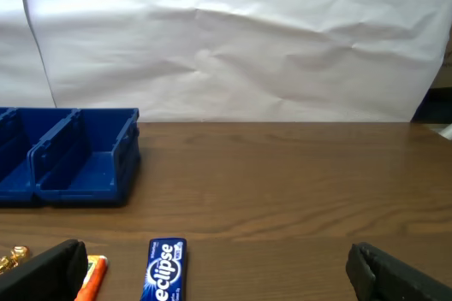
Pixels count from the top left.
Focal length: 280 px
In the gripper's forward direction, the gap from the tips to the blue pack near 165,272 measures 4.1in.
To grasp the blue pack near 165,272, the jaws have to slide left.
